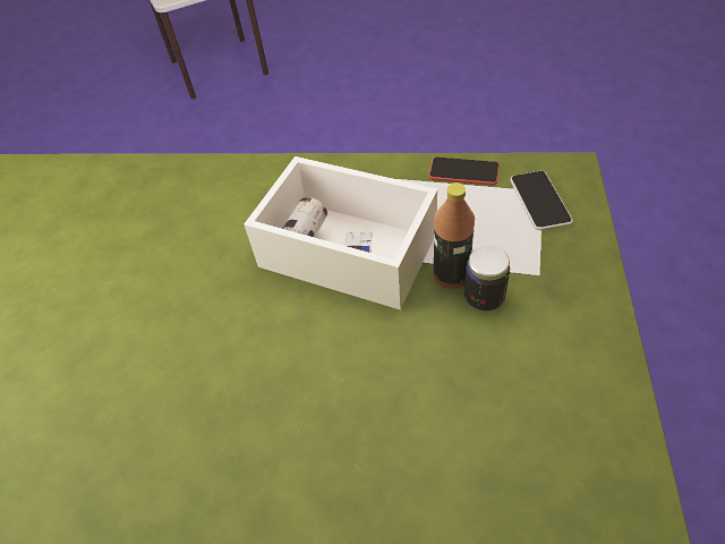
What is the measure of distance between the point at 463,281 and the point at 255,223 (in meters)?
0.395

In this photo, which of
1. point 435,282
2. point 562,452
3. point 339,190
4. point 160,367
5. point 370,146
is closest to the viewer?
point 562,452

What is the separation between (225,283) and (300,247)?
0.193 meters

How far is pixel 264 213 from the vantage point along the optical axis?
1.101 metres

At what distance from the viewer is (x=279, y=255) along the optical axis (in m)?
1.099

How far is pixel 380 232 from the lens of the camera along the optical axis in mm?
1190

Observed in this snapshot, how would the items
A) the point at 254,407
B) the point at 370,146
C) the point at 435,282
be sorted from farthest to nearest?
1. the point at 370,146
2. the point at 435,282
3. the point at 254,407

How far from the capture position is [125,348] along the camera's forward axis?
106.6cm

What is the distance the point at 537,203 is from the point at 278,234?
0.534 metres

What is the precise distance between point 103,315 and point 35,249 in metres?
0.270

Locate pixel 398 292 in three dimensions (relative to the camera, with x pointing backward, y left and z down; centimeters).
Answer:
(-103.2, -6.2, 3.7)

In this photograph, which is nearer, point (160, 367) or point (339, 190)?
point (160, 367)

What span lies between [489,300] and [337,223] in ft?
1.200

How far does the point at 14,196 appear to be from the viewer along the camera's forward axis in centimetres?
136.3

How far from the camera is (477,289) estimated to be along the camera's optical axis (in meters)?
1.011

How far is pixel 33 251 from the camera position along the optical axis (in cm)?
124.4

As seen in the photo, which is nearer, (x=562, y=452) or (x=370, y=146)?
(x=562, y=452)

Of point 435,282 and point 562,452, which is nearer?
point 562,452

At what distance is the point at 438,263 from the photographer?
1.053 metres

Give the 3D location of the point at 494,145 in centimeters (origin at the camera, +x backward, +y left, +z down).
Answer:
(-246.9, -55.3, -52.9)

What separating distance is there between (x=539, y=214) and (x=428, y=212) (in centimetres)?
25.8

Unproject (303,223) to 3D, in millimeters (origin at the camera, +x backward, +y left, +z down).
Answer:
(-1102, 111, -90)

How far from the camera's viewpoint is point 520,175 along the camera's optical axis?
125.8 centimetres
